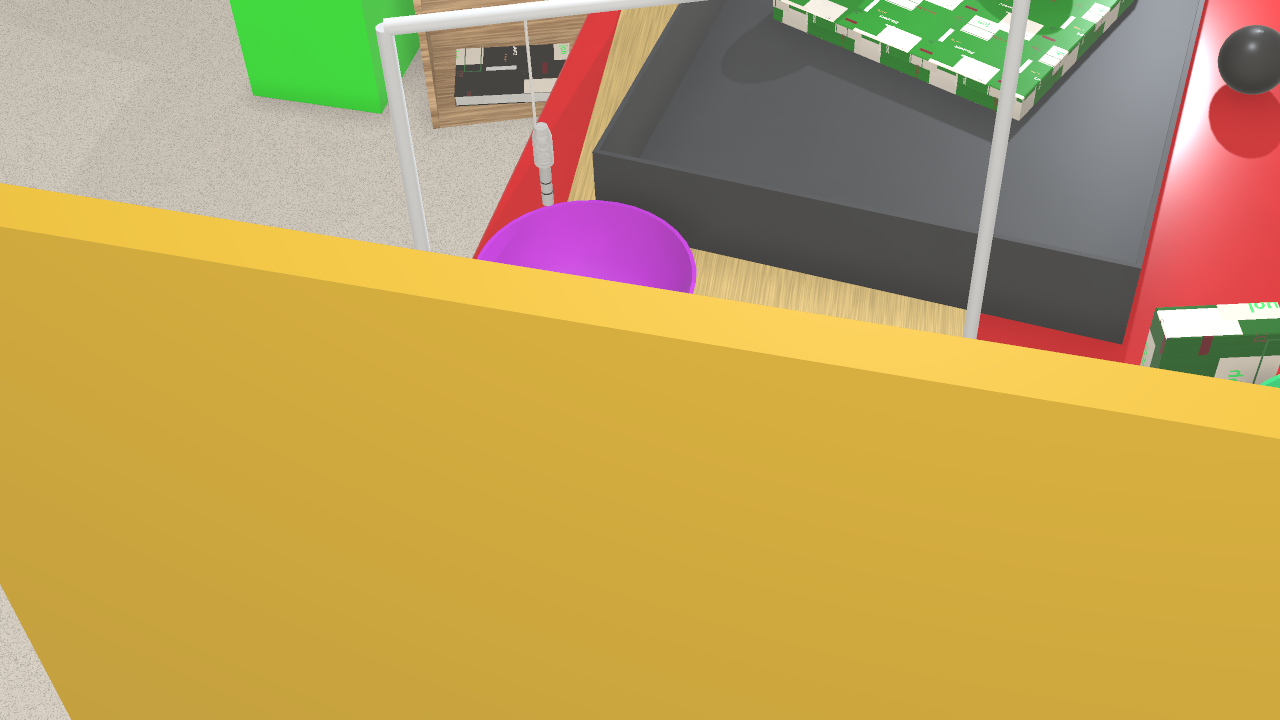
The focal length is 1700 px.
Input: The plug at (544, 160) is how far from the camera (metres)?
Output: It's about 0.91 meters away.
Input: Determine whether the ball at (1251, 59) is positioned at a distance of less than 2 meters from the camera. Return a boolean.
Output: True
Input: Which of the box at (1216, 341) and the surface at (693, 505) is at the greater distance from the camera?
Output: The box at (1216, 341) is farther.
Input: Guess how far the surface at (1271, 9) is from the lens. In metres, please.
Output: The depth is 1.48 meters.
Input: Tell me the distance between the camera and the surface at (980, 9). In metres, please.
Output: Depth: 1.45 meters.
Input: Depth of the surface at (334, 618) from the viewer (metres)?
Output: 0.69 meters from the camera.
